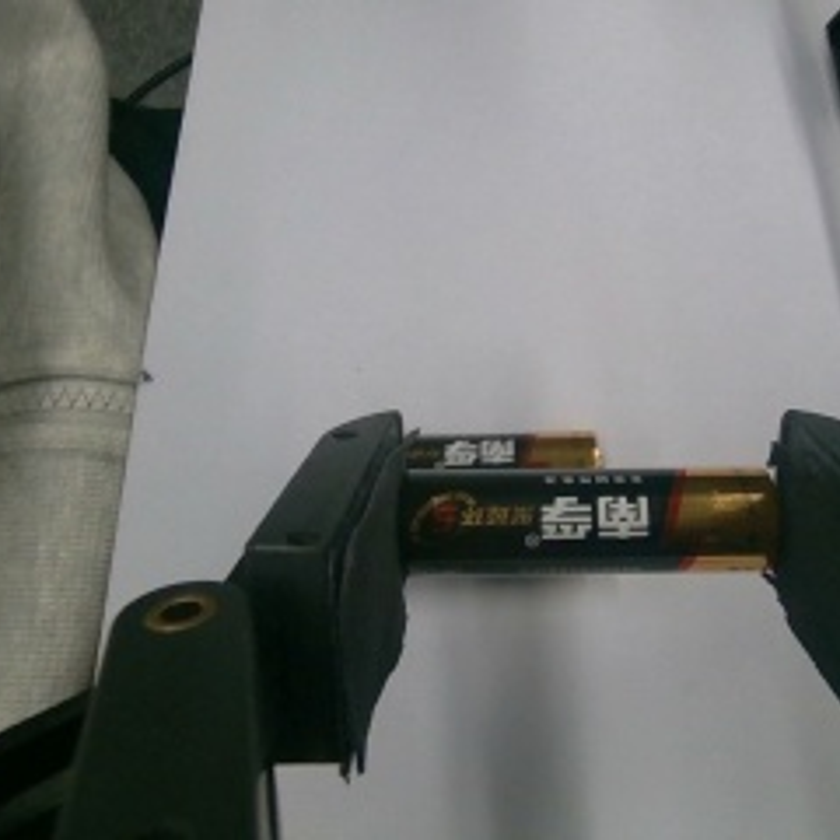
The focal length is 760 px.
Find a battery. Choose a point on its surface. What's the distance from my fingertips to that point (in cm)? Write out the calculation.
Where the fingertips would meet: pixel (584, 464), depth ≈ 11.2 cm
Battery: pixel (491, 519), depth ≈ 8.5 cm
Forward = object depth - fingertip depth = 8.5 - 11.2 = -2.7 cm
Right of the fingertips ≈ -1.2 cm
Down from the fingertips ≈ 0.5 cm
Total distance = √(forward² + right² + down²) = √((-2.7)² + (-1.2)² + 0.5²) = 3.0 cm
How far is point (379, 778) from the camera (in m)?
0.145
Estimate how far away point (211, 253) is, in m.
0.185
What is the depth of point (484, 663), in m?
0.153
